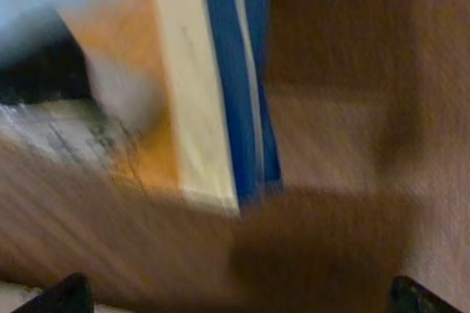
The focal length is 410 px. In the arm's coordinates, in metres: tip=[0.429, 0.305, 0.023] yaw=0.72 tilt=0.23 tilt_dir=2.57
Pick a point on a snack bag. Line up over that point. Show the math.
Snack bag: at (82, 56)
Where the gripper would land: (243, 244)
Error right in the picture ~ -0.023 m
Error up in the picture ~ 0.054 m
Picture right, in the arm's axes = (cos(yaw), sin(yaw)) = (cos(0.72), sin(0.72)) = (0.752, 0.659)
Picture up, in the arm's axes = (-sin(yaw), cos(yaw)) = (-0.659, 0.752)
Move = error right * picture right + error up * picture up = -0.023 * (0.752, 0.659) + 0.054 * (-0.659, 0.752) = (-0.053, 0.025) m
Target = tip + move = (0.429, 0.305) + (-0.053, 0.025) = (0.376, 0.330) m
Length of the move = sqrt((-0.053)**2 + 0.025**2) = 0.059 m
Lined up to begin with (within 0.02 m)? 0.059 >= 0.02, so no
